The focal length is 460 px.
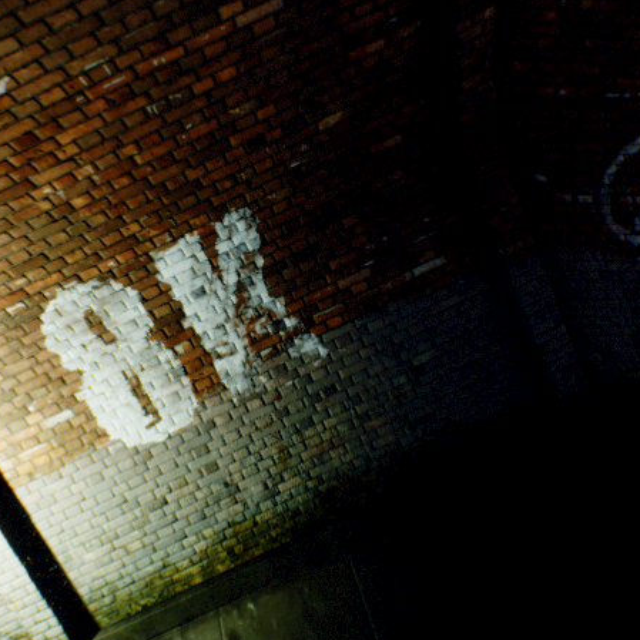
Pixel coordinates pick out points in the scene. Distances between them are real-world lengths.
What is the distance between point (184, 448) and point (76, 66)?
3.12 metres

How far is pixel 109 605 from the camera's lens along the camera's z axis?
14.4 ft

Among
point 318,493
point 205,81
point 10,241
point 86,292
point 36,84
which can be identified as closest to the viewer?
point 36,84

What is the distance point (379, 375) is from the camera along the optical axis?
4.18 meters

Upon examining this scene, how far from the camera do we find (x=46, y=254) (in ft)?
10.3

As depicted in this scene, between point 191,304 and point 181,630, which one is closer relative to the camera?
point 191,304

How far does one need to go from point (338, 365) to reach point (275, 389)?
590 mm

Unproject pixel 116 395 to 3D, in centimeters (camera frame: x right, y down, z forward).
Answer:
(-176, 63, 387)

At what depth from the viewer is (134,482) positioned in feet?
13.5

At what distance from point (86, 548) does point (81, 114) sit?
3.76 m

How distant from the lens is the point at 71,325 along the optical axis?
11.7 feet

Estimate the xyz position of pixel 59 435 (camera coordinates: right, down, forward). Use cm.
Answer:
(-227, 98, 389)

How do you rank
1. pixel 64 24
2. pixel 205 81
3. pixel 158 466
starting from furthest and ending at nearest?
pixel 158 466, pixel 205 81, pixel 64 24

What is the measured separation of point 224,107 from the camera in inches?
111

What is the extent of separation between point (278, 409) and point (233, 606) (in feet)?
5.99

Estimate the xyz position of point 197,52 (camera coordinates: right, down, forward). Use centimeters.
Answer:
(-71, -155, 242)

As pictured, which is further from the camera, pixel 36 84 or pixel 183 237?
pixel 183 237

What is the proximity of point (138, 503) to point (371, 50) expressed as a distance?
4164mm

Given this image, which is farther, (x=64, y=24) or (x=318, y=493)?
(x=318, y=493)

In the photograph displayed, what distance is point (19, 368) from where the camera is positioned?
142 inches

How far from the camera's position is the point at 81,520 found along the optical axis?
13.6 ft

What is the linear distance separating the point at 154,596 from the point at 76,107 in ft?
14.0

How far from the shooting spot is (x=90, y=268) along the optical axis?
3335 millimetres
